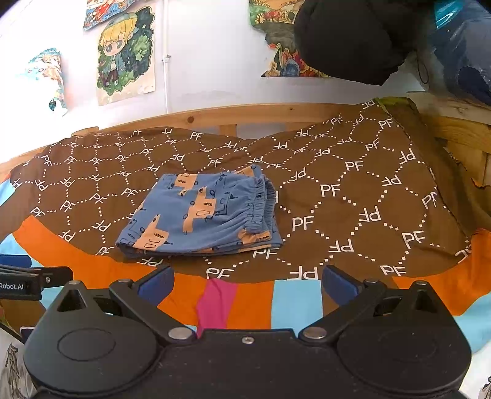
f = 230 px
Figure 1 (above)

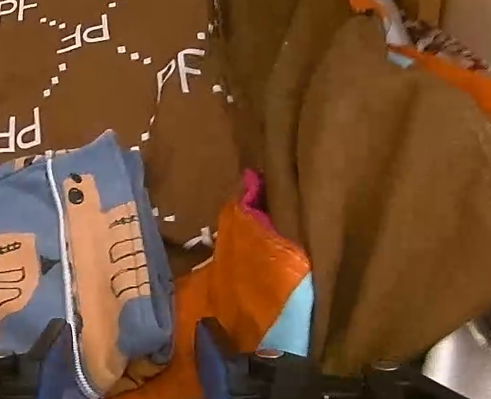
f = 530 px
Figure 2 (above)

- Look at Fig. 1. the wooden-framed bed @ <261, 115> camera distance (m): 0.58
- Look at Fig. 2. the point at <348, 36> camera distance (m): 0.19
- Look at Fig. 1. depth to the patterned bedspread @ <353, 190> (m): 0.32
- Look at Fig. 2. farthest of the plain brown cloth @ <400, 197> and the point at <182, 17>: point at <182, 17>
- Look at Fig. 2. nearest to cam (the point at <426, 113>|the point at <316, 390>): point at <316, 390>
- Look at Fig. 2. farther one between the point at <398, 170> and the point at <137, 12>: point at <137, 12>
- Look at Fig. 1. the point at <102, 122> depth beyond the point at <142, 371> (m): 0.64
